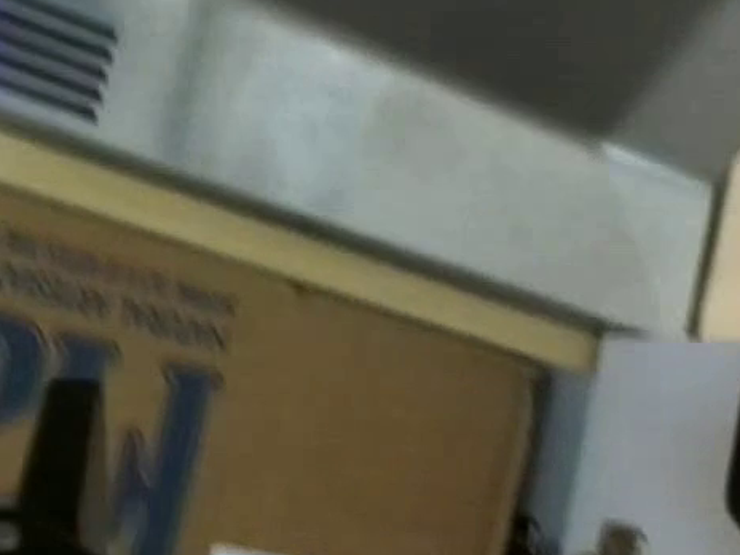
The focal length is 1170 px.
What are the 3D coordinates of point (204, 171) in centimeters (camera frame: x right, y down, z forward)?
(-5.6, -3.6, 39.4)

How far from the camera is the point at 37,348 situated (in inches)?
14.91

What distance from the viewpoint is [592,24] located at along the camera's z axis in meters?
0.41

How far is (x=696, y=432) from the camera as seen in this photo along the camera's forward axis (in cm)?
44.8

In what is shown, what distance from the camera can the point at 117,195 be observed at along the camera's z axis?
39.1cm

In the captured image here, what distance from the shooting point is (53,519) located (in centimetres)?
12.0

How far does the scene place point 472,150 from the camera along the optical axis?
0.44 metres

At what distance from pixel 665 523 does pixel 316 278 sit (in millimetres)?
156

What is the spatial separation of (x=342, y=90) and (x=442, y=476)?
0.15 metres

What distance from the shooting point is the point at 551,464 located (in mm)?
469

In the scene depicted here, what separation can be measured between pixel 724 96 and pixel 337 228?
0.463ft

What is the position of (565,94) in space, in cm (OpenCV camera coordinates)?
(6.8, -6.5, 43.6)

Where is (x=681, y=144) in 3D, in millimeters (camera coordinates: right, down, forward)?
(112, -49, 451)

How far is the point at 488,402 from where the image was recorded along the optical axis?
45.8cm

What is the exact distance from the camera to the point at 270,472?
1.361 feet

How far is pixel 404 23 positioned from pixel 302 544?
0.19 meters

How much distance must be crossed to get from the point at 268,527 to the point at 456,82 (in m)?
0.17

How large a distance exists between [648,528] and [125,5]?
267 millimetres
